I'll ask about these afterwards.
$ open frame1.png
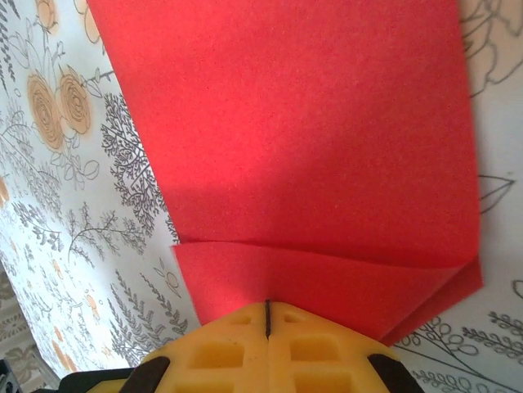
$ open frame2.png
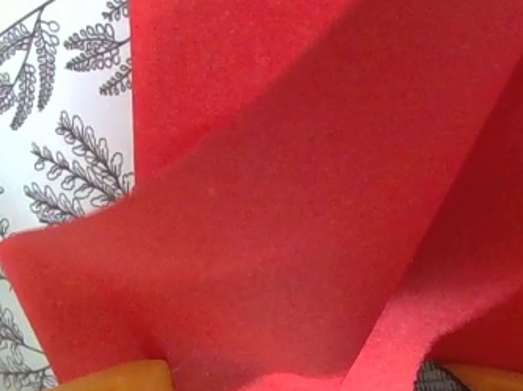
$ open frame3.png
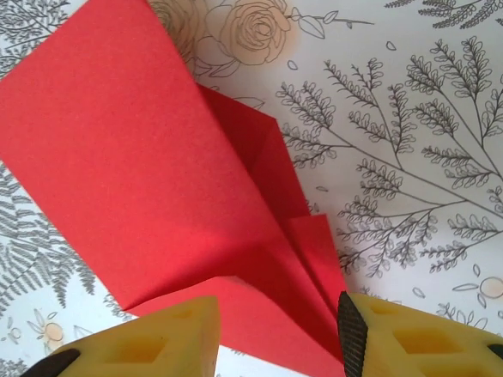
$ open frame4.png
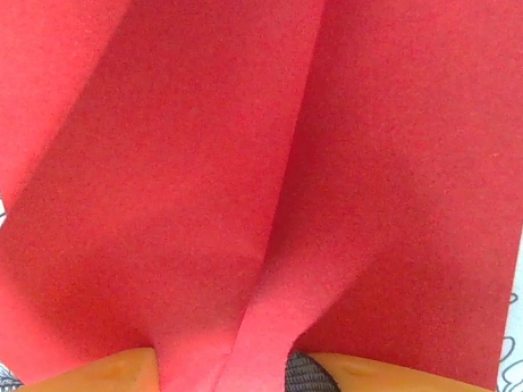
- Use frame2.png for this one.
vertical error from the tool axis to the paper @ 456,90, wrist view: 0.05 metres up
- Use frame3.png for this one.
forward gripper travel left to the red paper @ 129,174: 0.05 metres
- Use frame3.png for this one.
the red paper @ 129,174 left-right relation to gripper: left
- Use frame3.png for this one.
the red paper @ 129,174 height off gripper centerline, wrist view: 0.02 metres up
